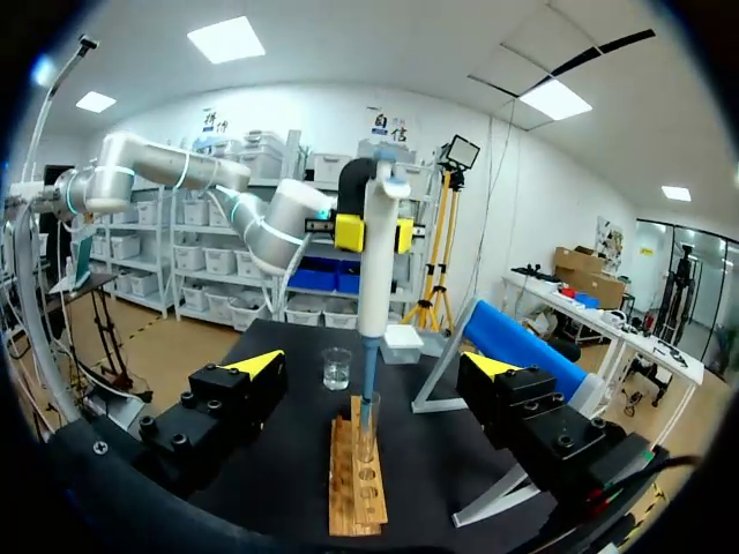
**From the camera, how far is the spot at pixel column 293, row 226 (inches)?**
15.3 in

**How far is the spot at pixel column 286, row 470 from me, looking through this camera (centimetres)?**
27.4 cm

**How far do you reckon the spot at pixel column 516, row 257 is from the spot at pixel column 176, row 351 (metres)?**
3.714 m

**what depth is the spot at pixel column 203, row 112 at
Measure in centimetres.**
190.9 cm

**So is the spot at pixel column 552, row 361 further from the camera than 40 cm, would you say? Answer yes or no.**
No

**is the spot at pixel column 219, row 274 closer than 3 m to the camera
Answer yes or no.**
Yes

